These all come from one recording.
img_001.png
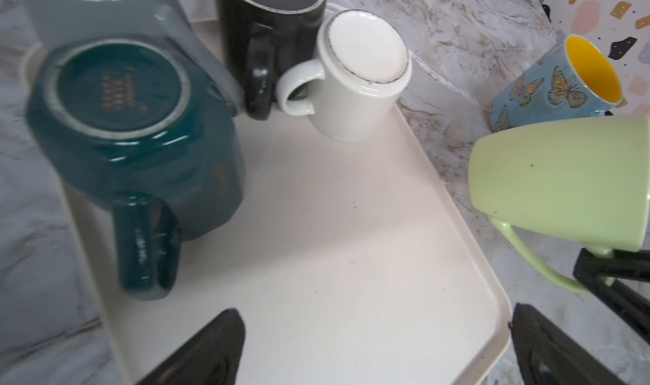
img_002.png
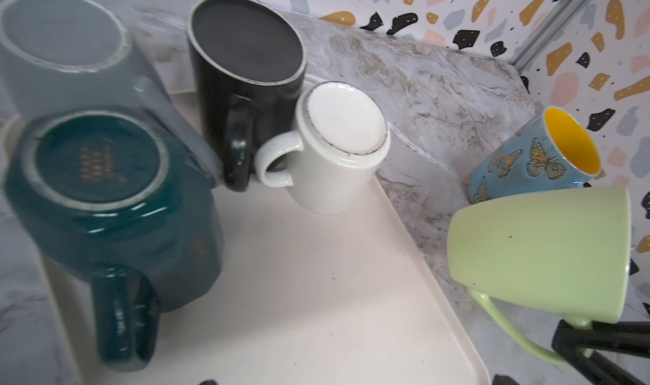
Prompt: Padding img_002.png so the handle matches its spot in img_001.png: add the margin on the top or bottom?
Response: bottom

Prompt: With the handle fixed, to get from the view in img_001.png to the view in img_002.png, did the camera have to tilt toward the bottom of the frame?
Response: no

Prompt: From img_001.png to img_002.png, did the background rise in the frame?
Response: no

